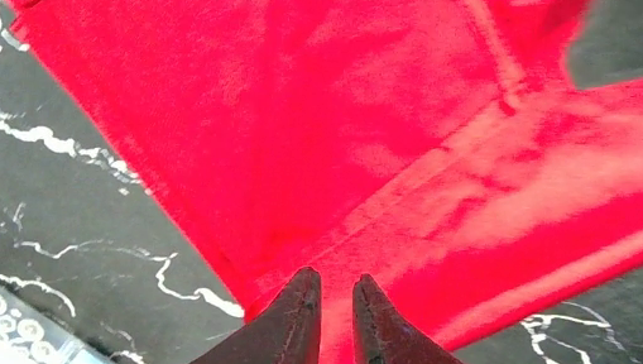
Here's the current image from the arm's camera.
In the real scene, the surface at (524, 113) and the surface at (46, 303) are separated by 24.1 centimetres, point to point.
Of the surface at (192, 260) and the surface at (524, 113), the camera is closer to the surface at (524, 113).
The surface at (197, 216) appears at a camera distance of 24.5 centimetres.
Of the surface at (46, 303) and the surface at (138, 70), the more remote from the camera is the surface at (46, 303).
Between the surface at (615, 334) and the surface at (407, 17), the greater distance from the camera belongs to the surface at (615, 334).
